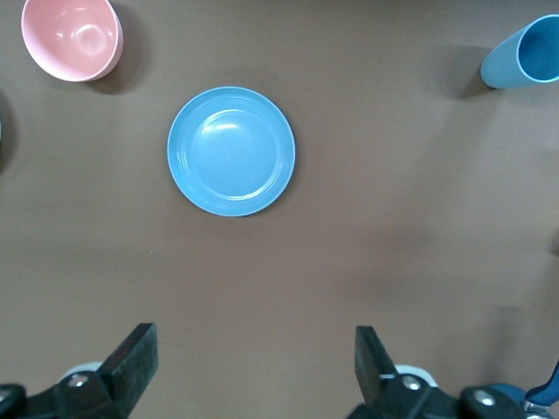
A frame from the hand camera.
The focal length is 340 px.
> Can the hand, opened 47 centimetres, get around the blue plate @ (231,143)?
yes
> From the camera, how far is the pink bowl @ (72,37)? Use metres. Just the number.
0.511
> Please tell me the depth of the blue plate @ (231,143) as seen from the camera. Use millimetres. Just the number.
540
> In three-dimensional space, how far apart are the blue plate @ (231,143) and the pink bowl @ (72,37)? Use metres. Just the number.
0.288
